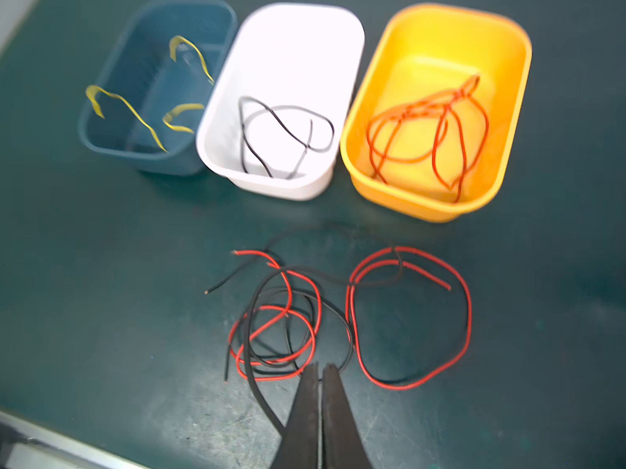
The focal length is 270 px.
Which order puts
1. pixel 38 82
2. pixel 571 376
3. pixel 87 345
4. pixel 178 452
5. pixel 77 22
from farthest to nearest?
pixel 77 22 > pixel 38 82 > pixel 87 345 > pixel 178 452 > pixel 571 376

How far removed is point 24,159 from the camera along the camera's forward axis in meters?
0.439

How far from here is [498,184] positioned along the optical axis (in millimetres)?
248

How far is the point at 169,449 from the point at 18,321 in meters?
0.257

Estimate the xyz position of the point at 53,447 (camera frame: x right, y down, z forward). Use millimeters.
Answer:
(-279, 215, 310)

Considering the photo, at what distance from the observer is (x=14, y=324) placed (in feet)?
1.179

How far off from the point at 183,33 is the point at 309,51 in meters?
0.209

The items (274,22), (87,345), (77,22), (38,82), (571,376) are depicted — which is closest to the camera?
(571,376)

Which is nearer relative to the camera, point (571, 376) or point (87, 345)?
point (571, 376)

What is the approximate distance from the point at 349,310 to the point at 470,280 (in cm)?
13.4

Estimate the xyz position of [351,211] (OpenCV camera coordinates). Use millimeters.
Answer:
(49, -27, 332)

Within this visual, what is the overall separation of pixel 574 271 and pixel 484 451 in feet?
0.630

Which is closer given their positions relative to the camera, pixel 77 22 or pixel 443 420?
pixel 443 420

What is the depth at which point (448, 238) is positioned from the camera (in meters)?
0.305

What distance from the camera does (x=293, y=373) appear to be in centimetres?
28.8

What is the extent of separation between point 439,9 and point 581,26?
8.76 inches

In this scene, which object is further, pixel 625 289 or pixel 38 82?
pixel 38 82

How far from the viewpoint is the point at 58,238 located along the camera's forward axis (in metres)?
0.386

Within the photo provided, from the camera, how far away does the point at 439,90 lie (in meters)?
0.357

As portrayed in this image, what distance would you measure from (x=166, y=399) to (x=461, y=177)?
1.341 ft

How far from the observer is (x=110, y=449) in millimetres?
301

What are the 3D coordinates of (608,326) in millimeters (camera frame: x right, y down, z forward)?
(290, 84, 258)

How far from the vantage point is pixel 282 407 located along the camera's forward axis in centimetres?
28.5
